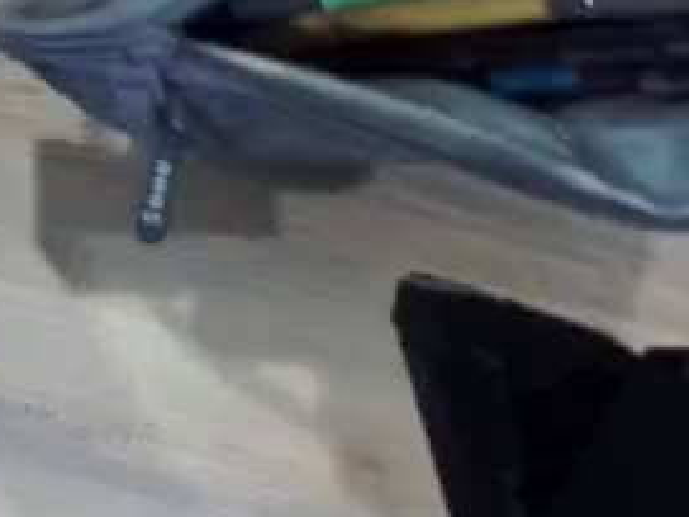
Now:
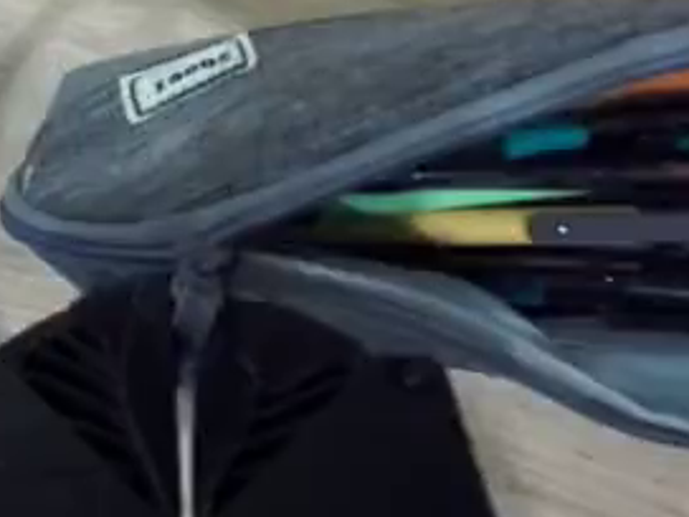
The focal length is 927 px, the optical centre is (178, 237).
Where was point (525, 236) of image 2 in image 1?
[545, 14]
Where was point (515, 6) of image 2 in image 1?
out of view
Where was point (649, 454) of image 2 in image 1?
out of view
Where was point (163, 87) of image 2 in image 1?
out of view
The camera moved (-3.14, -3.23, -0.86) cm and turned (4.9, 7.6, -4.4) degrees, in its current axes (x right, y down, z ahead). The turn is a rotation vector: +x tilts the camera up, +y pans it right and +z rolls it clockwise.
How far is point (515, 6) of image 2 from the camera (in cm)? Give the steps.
Match in image 1: out of view, so can't triangulate
Depth by eye ~ 20.8 cm
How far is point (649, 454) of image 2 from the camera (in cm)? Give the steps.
Match in image 1: out of view, so can't triangulate
Depth by eye ~ 30.5 cm
